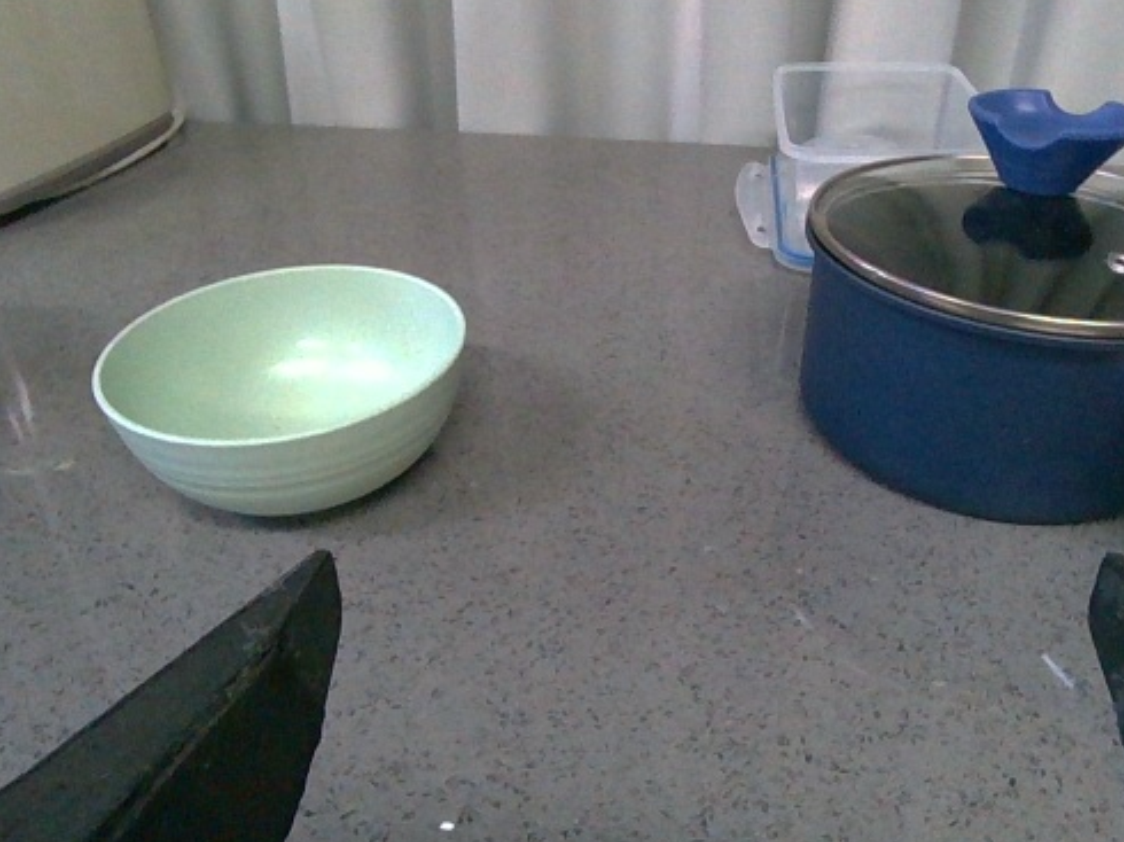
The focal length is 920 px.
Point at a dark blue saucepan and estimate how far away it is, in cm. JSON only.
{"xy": [1017, 336], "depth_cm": 30.2}
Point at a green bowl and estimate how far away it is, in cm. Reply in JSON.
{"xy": [278, 393], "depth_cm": 40.3}
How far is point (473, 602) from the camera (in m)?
0.313
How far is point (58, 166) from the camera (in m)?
0.644
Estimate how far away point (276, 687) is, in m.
0.083
